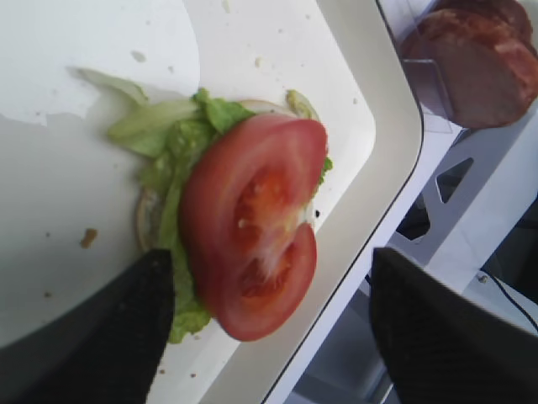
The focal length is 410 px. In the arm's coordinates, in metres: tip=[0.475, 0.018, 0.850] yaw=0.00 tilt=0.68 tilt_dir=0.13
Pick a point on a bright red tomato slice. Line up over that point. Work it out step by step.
Bright red tomato slice: at (247, 191)
Going straight down, the gripper lands at: (227, 249)
Offset right in the image ≈ 0.008 m
Offset up in the image ≈ 0.019 m
Image right, in the arm's axes = (cos(yaw), sin(yaw)) = (cos(0.00), sin(0.00)) = (1.000, 0.000)
Image up, in the arm's axes = (-sin(yaw), cos(yaw)) = (0.000, 1.000)
Move = offset right × image right + offset up × image up = 0.008 × (1.000, 0.000) + 0.019 × (0.000, 1.000) = (0.008, 0.019) m
Goal = tip + move = (0.475, 0.018) + (0.008, 0.019) = (0.483, 0.037) m
Length of the move = √(0.008² + 0.019²) = 0.021 m
Lined up already (within 0.02 m)? 0.021 ≥ 0.02, so no
